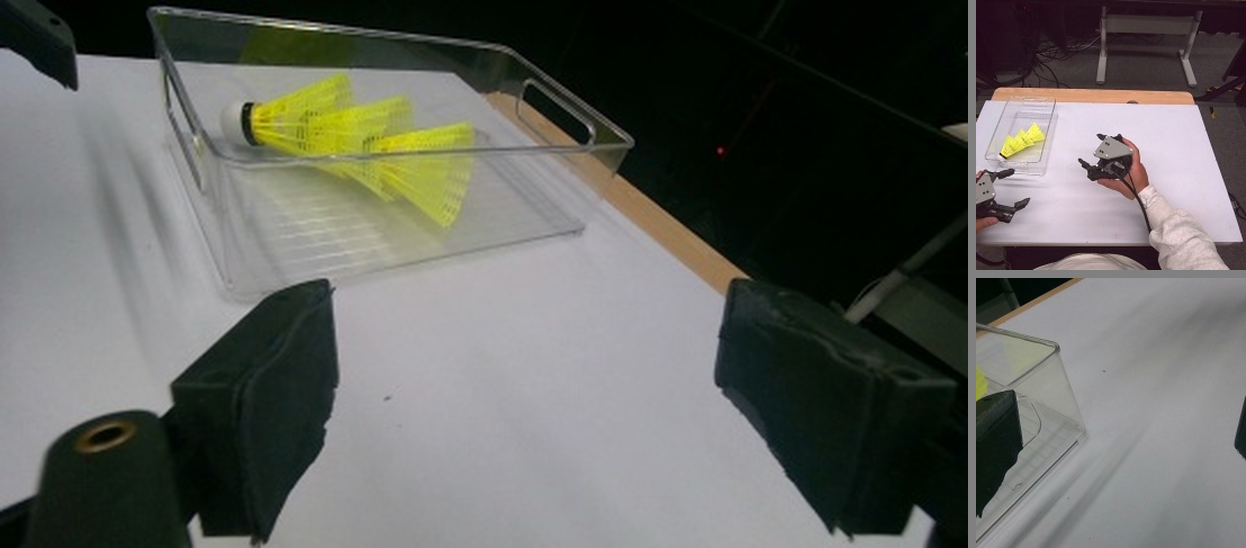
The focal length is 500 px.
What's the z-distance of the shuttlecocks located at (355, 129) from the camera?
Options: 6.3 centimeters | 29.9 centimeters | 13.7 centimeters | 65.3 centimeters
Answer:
29.9 centimeters
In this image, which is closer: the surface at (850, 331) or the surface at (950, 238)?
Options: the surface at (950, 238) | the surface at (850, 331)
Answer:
the surface at (850, 331)
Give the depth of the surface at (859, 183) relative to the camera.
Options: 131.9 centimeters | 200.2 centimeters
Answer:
131.9 centimeters
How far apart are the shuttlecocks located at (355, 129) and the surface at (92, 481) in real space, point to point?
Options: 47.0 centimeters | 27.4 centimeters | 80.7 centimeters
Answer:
27.4 centimeters
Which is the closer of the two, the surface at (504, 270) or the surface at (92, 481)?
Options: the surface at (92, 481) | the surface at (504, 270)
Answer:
the surface at (92, 481)
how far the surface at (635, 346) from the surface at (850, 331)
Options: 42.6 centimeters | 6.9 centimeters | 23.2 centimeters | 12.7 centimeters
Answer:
23.2 centimeters
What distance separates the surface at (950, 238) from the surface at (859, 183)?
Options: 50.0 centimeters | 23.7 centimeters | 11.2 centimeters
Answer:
23.7 centimeters
